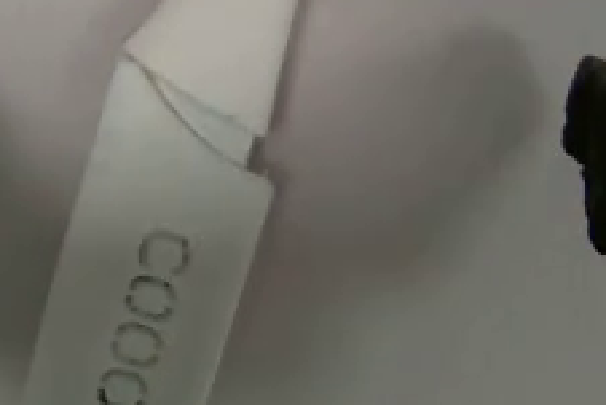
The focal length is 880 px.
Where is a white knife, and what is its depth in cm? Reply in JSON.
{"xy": [172, 199], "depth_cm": 12.3}
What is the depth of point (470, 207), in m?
0.136
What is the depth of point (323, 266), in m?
0.136
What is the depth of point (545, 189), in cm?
13.6
